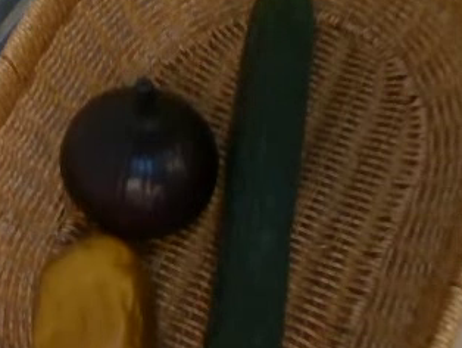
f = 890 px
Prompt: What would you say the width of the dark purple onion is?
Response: Looks like 8.0 cm.

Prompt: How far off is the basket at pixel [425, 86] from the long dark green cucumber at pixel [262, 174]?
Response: The distance is about 11.9 cm.

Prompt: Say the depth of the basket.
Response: Looks like 49.2 cm.

